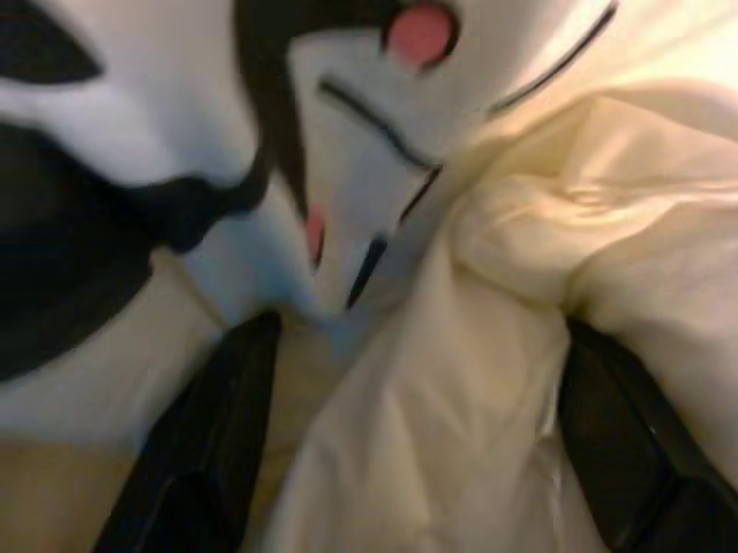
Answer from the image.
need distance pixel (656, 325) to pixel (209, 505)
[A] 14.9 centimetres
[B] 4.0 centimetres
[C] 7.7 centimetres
C
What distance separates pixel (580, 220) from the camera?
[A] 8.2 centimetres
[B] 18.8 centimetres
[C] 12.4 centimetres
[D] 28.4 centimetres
A
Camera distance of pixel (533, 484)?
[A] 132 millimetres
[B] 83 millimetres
B
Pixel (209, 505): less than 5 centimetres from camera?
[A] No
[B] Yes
A
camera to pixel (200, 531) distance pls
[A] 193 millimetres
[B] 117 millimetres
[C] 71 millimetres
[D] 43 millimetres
C
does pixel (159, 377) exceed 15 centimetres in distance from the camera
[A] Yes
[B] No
B
